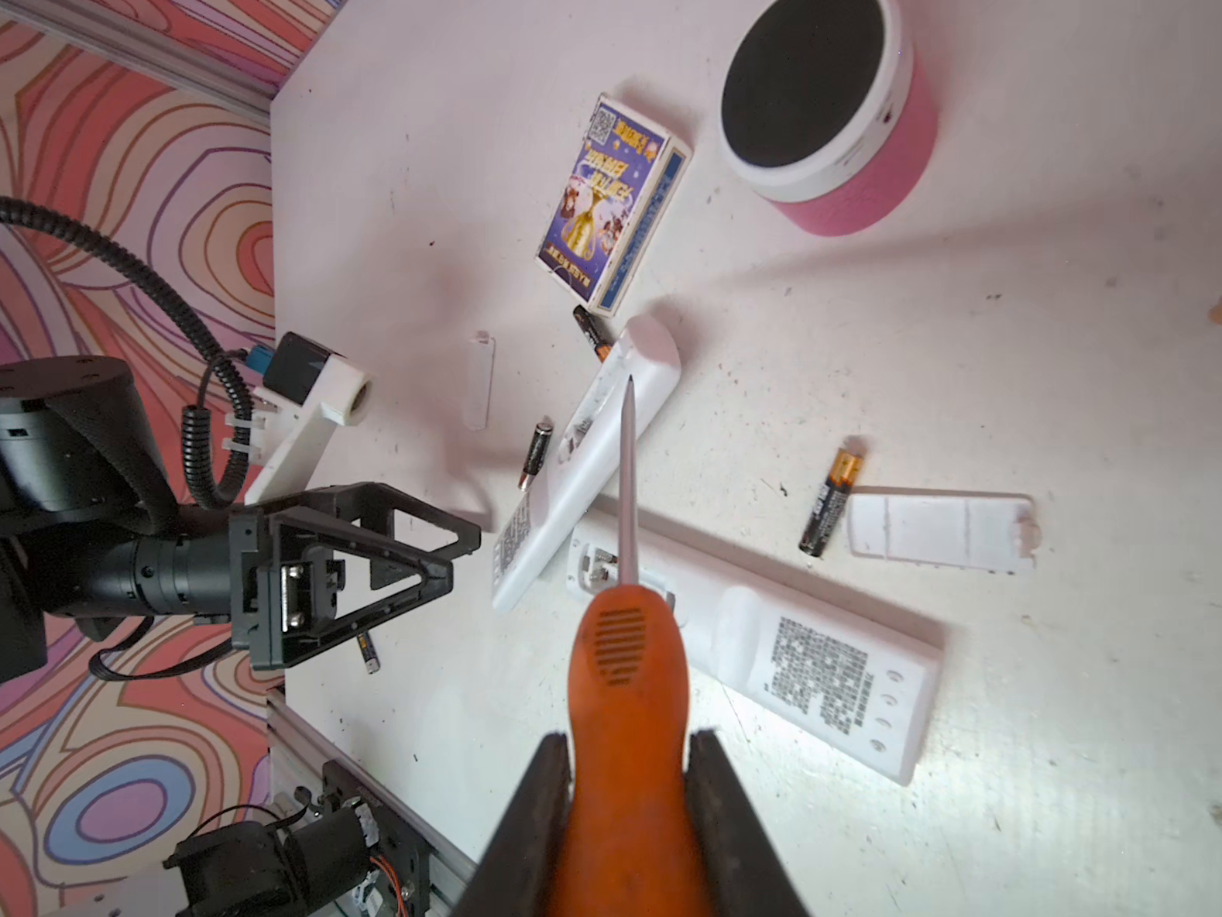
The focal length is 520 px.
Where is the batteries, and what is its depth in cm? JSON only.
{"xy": [827, 502], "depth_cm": 21.1}
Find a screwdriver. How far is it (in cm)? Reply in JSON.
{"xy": [628, 659], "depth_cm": 9.1}
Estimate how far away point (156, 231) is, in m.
0.615
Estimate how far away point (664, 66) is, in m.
0.268
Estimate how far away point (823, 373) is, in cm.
21.9
